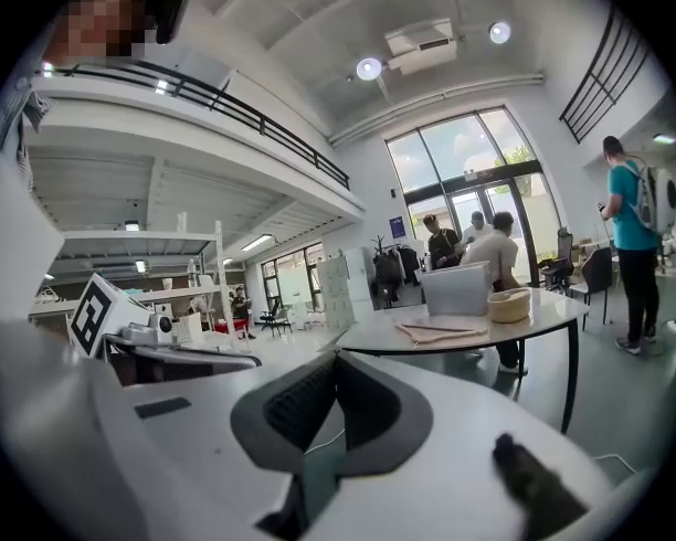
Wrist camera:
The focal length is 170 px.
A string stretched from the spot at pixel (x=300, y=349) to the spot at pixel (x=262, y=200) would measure 3.1 metres.
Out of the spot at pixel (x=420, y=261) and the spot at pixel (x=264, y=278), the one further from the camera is the spot at pixel (x=264, y=278).
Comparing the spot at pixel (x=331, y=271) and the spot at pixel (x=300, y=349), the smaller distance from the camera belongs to the spot at pixel (x=300, y=349).
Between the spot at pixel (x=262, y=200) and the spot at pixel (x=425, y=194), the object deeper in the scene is the spot at pixel (x=425, y=194).
